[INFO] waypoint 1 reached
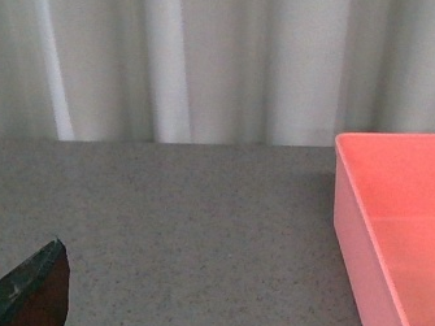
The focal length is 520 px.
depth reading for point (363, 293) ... 44 centimetres
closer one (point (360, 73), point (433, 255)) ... point (433, 255)
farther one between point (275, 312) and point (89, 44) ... point (89, 44)
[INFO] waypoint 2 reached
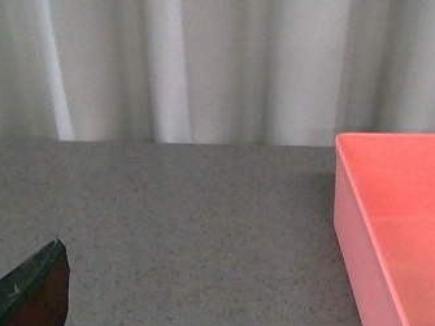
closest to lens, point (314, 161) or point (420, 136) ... point (420, 136)
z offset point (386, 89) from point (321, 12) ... 10 centimetres
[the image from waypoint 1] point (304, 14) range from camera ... 61 centimetres
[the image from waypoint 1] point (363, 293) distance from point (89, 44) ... 44 centimetres
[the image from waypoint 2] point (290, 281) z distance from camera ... 49 centimetres
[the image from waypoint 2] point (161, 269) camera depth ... 51 centimetres
